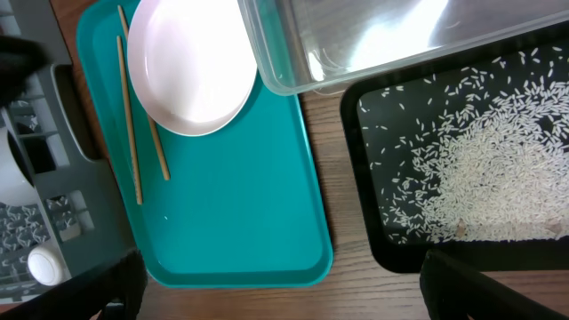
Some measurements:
the teal tray at (x=228, y=222) sideways correction = left 7.4 centimeters
the small white cup at (x=19, y=195) sideways correction = left 33.6 centimeters
the black tray at (x=536, y=254) sideways correction = right 22.6 centimeters
the chopstick at (x=121, y=12) sideways correction = left 21.6 centimeters
